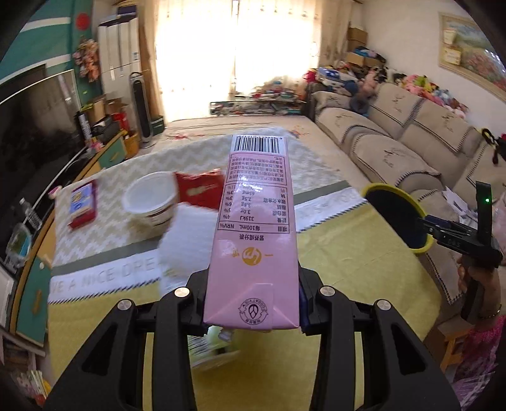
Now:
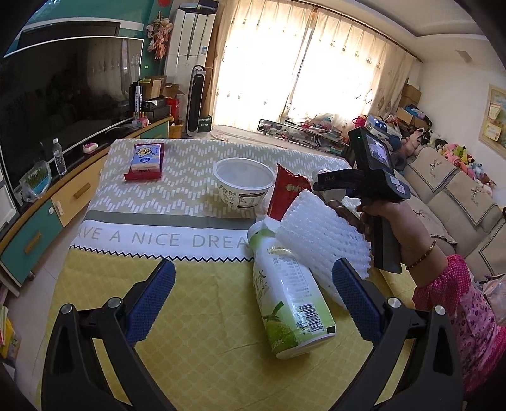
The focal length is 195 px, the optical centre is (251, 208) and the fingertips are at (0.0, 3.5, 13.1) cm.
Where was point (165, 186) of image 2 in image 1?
[100, 224]
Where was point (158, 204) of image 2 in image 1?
[96, 244]
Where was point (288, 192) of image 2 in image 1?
[192, 197]
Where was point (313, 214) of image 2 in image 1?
[188, 229]
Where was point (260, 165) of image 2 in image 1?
[168, 174]
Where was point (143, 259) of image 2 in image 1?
[91, 298]
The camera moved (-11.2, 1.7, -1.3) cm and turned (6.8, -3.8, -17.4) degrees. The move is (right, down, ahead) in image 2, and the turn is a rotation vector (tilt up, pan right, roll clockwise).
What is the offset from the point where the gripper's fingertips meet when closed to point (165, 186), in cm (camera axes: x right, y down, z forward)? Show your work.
In image 1: (100, 224)
Lens distortion: too large to triangulate
Depth by eye ≈ 30.2 cm
Right of the camera ≈ -14.2 cm
Down from the camera ≈ -3.7 cm
From the fingertips = (right, down, depth) - fingertips = (-14.2, -3.7, 30.2) - (0.0, 3.5, 13.1) = (-14.2, -7.2, 17.1) cm
If I closed now, would that point be between the fingertips? no
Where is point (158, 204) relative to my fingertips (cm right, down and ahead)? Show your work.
In image 1: (96, 244)
Lens distortion: too large to triangulate
Depth by eye ≈ 26.8 cm
Right of the camera ≈ -13.8 cm
Down from the camera ≈ -0.6 cm
From the fingertips = (right, down, depth) - fingertips = (-13.8, -0.6, 26.8) - (0.0, 3.5, 13.1) = (-13.8, -4.1, 13.7) cm
If I closed now, would that point be between the fingertips? no
